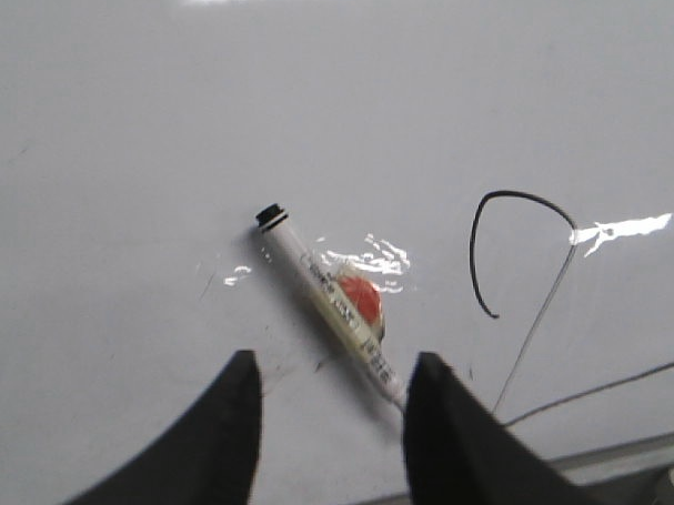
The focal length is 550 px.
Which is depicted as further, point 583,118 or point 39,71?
point 583,118

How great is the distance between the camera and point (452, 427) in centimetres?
8.6

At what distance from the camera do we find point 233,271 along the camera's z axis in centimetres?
26.8

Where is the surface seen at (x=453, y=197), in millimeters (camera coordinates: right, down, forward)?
(63, -30, 296)

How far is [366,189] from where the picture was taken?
0.282 m

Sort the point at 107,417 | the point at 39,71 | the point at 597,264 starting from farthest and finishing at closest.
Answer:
the point at 597,264
the point at 107,417
the point at 39,71

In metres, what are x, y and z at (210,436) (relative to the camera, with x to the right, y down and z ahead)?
(-0.018, 0.026, 0.080)

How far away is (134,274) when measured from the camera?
255 mm

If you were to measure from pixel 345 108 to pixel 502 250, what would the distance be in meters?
0.118

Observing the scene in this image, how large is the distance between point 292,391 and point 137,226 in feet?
0.364

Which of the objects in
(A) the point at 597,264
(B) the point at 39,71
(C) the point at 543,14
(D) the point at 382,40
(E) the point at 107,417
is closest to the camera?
(B) the point at 39,71

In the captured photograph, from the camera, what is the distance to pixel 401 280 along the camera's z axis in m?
0.292

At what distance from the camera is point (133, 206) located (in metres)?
0.252

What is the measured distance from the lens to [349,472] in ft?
0.947

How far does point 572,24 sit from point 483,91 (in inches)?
2.66

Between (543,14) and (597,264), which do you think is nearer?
(543,14)

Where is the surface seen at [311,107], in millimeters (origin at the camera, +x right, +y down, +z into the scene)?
(-13, -72, 270)

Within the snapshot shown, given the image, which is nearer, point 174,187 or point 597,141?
point 174,187

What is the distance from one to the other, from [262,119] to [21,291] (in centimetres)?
13.2

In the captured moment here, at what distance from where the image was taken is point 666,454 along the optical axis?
0.340 meters

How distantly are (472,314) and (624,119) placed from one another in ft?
0.484

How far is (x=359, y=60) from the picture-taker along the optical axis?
0.274 metres

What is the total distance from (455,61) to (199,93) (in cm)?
13.5
